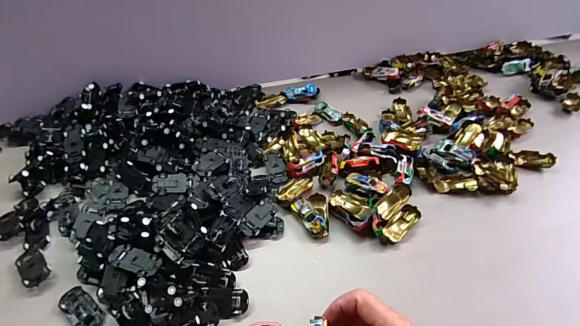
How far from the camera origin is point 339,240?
0.459 meters

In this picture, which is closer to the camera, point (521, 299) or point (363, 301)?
point (363, 301)

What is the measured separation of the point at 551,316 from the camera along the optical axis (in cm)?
38.8

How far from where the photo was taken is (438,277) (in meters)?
0.425

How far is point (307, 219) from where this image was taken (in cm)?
46.1

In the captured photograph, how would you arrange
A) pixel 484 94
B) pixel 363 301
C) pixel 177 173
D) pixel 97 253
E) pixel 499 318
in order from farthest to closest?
pixel 484 94, pixel 177 173, pixel 97 253, pixel 499 318, pixel 363 301

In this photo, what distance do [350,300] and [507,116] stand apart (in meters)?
0.507

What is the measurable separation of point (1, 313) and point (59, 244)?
0.095 metres

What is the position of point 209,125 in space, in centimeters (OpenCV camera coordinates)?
(-13.7, -6.4, 56.2)

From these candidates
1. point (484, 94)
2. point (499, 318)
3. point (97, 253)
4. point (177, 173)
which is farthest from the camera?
point (484, 94)

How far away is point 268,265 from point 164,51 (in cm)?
94.3

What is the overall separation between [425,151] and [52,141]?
0.613m

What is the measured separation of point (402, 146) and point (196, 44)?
897mm

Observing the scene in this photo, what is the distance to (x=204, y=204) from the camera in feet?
1.499

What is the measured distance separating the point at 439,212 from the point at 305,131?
0.255 meters

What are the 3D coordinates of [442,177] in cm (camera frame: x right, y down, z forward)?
(23.9, 2.3, 51.7)

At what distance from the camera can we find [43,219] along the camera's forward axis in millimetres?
478

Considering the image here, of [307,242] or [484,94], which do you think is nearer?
[307,242]

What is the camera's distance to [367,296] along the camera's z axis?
28.1cm

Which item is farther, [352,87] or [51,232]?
[352,87]

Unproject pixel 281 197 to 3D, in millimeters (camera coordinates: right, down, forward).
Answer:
(-13, 53, 495)

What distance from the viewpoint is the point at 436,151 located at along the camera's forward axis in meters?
0.550

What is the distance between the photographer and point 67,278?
0.419m
